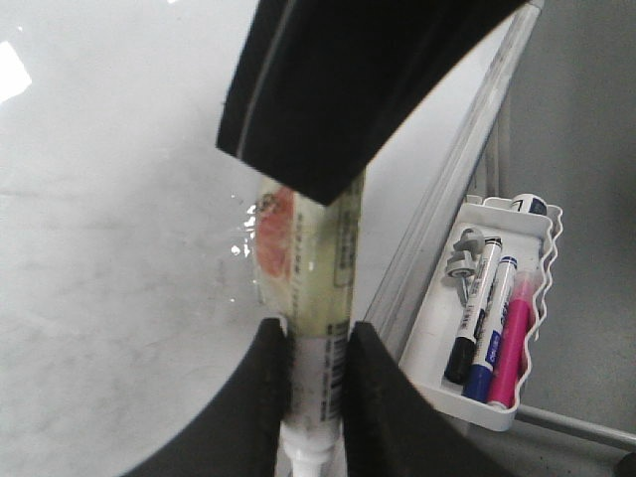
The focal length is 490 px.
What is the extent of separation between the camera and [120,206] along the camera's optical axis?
171mm

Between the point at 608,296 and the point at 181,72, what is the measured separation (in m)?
1.29

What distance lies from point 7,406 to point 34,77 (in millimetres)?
110

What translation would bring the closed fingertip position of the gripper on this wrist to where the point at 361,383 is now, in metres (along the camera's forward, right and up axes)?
(-0.029, 0.008, 0.004)

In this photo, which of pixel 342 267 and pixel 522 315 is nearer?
pixel 342 267

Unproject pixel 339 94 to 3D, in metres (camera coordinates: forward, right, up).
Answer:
(0.076, 0.003, 0.019)

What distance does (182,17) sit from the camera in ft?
0.73

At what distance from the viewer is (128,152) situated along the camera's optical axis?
181 millimetres

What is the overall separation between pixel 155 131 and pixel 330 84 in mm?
132

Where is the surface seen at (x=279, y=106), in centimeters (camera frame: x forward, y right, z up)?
(7.9, -0.6, 1.8)

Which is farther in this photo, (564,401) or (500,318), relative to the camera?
(564,401)

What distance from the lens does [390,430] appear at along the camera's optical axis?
0.07m

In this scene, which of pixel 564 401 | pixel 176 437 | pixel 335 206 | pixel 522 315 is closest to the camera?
pixel 176 437

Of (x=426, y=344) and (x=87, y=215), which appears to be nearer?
(x=87, y=215)

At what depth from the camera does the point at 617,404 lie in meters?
1.03

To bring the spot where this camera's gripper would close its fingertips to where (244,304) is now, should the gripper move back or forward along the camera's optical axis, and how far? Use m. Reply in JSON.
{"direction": "forward", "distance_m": 0.065}

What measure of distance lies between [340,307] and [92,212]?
0.11 metres

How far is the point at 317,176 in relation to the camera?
8.4 centimetres

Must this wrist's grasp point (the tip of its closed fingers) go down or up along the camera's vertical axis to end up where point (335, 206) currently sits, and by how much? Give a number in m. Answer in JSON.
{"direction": "up", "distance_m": 0.035}

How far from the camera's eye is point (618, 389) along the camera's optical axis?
1.05 m

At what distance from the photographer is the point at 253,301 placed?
0.602ft

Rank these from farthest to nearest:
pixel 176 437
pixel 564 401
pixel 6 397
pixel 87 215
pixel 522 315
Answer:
pixel 564 401
pixel 522 315
pixel 87 215
pixel 6 397
pixel 176 437

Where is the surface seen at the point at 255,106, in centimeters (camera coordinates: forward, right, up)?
(8.1, -1.0, 1.8)

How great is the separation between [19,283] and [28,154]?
0.144ft

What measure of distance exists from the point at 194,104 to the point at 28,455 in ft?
0.45

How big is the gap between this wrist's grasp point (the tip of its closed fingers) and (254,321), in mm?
68

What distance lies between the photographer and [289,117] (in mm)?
80
